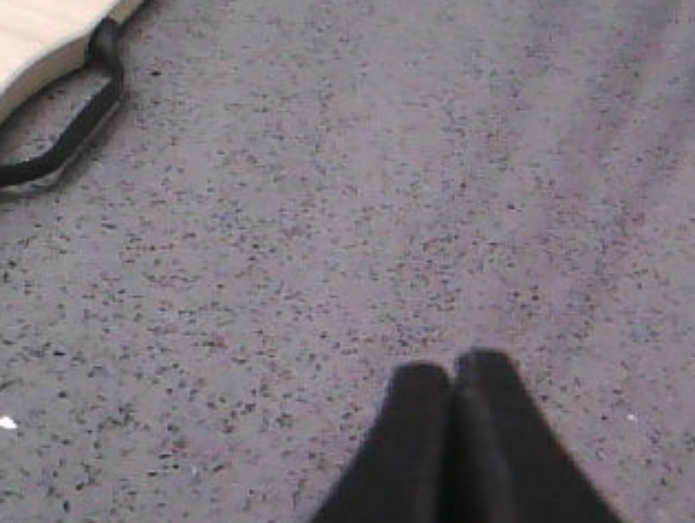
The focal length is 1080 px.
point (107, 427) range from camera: 30 centimeters
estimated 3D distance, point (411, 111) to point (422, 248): 9 centimeters
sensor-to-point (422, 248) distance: 39 centimeters
